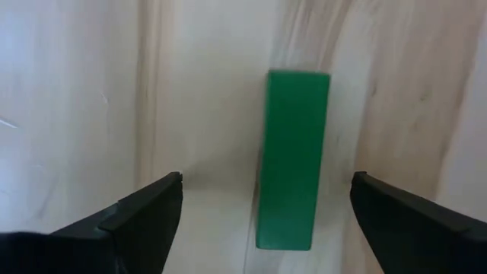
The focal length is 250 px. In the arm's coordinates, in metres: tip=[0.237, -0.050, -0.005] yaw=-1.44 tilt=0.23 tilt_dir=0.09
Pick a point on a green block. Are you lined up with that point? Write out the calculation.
Green block: pixel (293, 160)
Spot straight below the gripper: (268, 182)
Offset right in the image: about 0.009 m
Offset up in the image: about 0.012 m
Image right, in the arm's axes = (cos(yaw), sin(yaw)) = (cos(-1.44), sin(-1.44)) = (0.130, -0.991)
Image up, in the arm's axes = (-sin(yaw), cos(yaw)) = (0.991, 0.130)
Move = offset right * image right + offset up * image up = 0.009 * (0.130, -0.991) + 0.012 * (0.991, 0.130) = (0.013, -0.007) m
Target = tip + move = (0.237, -0.050) + (0.013, -0.007) = (0.250, -0.057) m
Length of the move = sqrt(0.013^2 + (-0.007)^2) = 0.015 m
Lined up (within 0.02 m)? 0.015 < 0.02, so yes
